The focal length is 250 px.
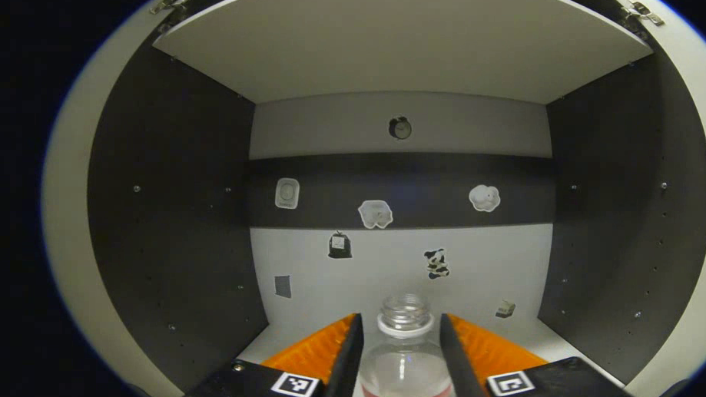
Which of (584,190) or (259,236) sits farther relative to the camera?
(259,236)

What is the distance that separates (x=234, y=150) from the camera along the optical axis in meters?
0.328

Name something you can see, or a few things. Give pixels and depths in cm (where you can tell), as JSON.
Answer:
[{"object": "clear bottle", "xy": [405, 382]}, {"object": "back wall", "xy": [373, 214], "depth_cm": 31.7}]

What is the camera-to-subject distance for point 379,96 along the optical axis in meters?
0.324

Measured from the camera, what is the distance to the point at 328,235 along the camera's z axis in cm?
33.1

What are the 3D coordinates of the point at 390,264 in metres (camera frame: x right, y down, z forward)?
(0.048, 0.099, 0.310)

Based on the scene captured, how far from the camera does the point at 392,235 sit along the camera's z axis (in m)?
0.310

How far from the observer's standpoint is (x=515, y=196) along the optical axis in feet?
0.899

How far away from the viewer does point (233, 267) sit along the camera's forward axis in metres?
0.309

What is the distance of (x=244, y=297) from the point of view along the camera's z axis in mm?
321

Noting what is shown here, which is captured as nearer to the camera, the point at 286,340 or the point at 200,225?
the point at 200,225

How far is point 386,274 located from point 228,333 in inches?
9.62

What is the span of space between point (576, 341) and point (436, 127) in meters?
0.391

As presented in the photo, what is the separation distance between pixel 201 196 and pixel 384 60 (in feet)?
0.916

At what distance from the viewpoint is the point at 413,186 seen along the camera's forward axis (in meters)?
0.306

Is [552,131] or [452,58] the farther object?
[552,131]

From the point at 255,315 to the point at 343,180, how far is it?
0.920 feet

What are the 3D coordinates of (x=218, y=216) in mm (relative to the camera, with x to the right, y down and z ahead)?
(-180, 24, 292)
